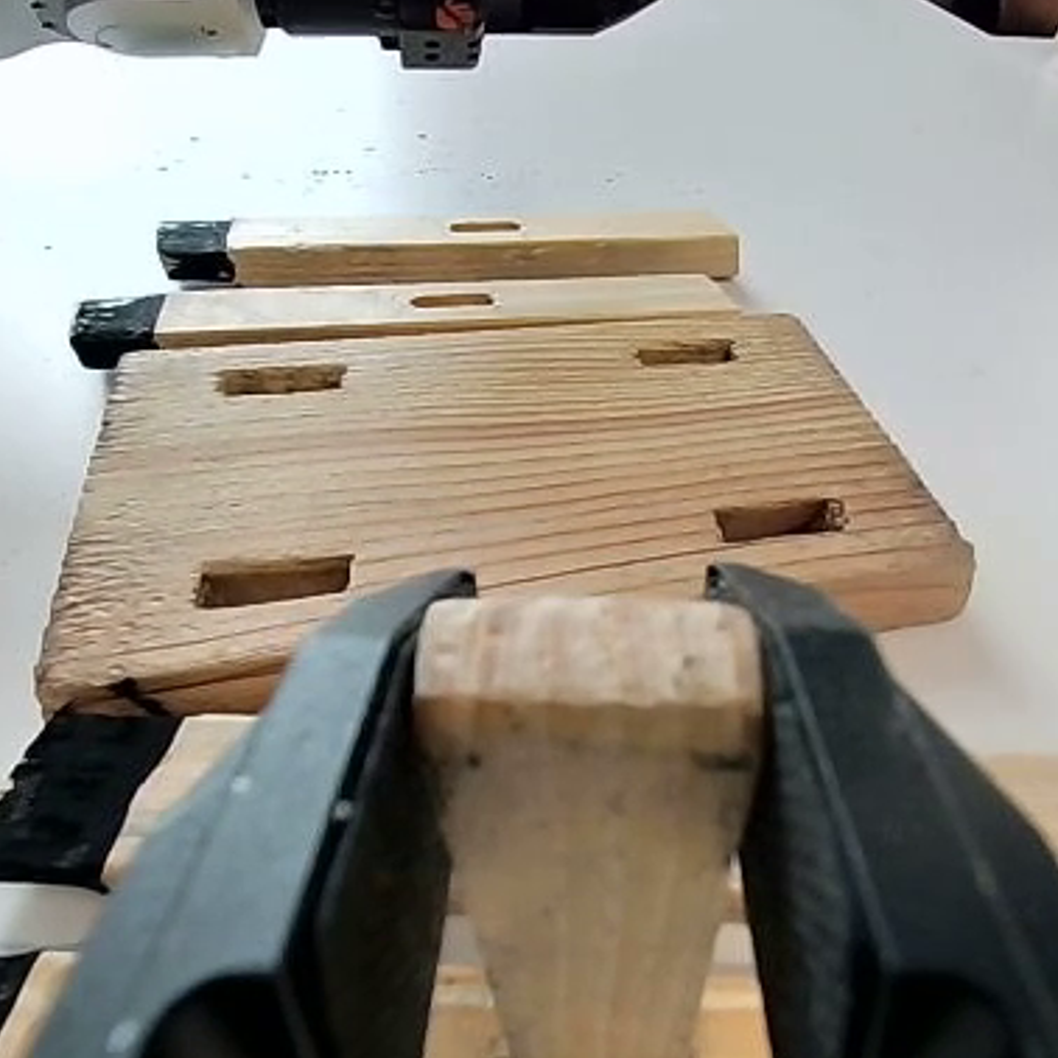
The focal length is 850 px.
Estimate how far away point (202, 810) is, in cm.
6.2
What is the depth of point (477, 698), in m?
0.07
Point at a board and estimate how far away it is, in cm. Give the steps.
Position in the image: (281, 480)
Edges: (72, 540), (921, 485)
Size in pixels = sqrt((921 - 72)**2 + (540 - 485)**2) = 851 px
Physical size ~ 21.6 cm
Depth = focal length * physical size / size in pixels = 850 * 21.6 / 851 = 21.6 cm
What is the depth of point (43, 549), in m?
0.23
